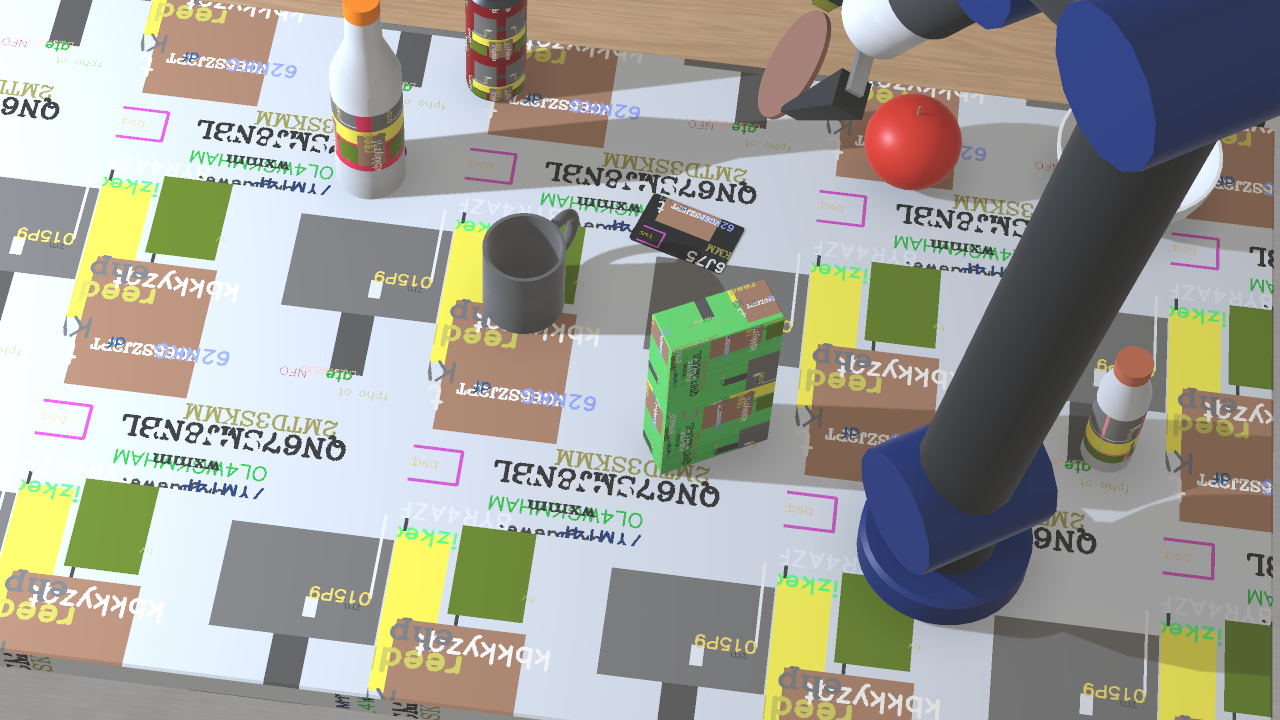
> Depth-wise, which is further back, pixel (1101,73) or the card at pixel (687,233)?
The card at pixel (687,233)
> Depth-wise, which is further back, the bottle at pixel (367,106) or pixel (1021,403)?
The bottle at pixel (367,106)
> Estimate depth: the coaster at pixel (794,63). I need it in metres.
2.28 m
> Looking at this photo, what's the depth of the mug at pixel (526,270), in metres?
2.52 m
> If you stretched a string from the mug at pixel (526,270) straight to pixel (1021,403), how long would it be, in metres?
0.59 m
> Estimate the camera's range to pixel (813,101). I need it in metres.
2.20 m
